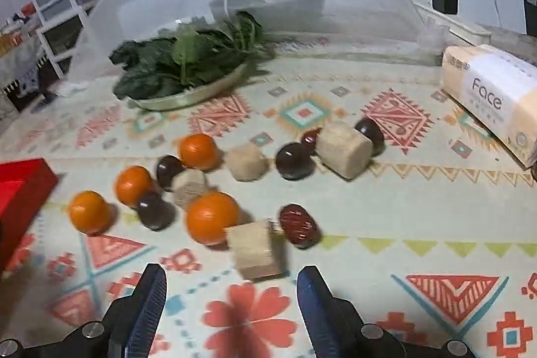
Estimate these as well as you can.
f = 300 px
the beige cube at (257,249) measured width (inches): 0.9
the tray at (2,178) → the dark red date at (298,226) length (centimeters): 40.7
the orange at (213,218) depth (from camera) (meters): 0.180
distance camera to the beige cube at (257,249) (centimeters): 15.6
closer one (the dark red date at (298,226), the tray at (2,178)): dark red date
